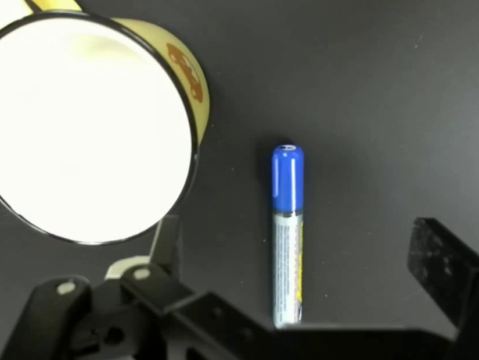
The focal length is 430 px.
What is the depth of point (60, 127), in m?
0.164
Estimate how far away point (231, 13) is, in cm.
22.2
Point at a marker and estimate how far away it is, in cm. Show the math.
Location: (287, 161)
Opposite edges: (274, 236), (302, 236)
Size in pixels = 302 − 274 = 28 px
Actual size ≈ 1.6 cm
Distance = focal length × actual size ÷ size in pixels = 430 × 1.6 ÷ 28 = 24.6 cm
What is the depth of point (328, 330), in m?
0.097
